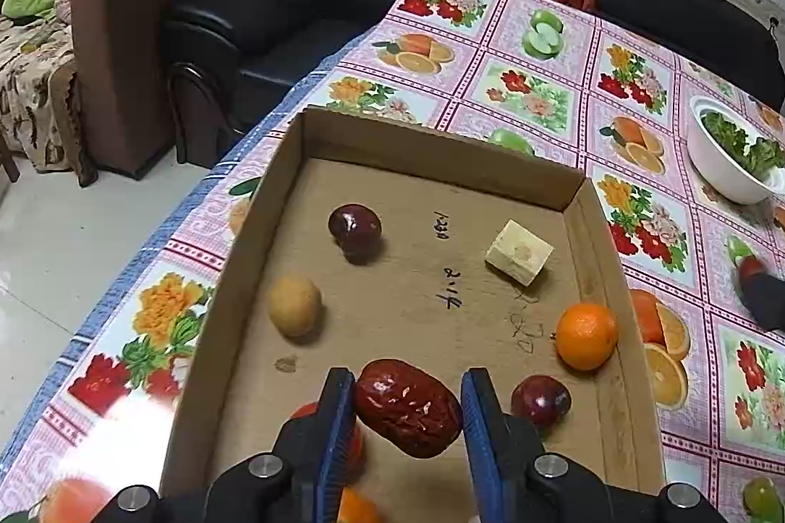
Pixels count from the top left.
If a vertical line is drawn on the image halfway between the pale cut cube at (518, 253) and the tan round fruit at (296, 306), is the pale cut cube at (518, 253) to its right or left?
=> right
Going sideways from the right border of the picture to the pale cut cube at (518, 253), would the path cross the tan round fruit at (296, 306)'s horizontal position?
=> no
Seen through the back of a slide of this image, which side holds the orange at (587, 336), left or right?
=> left
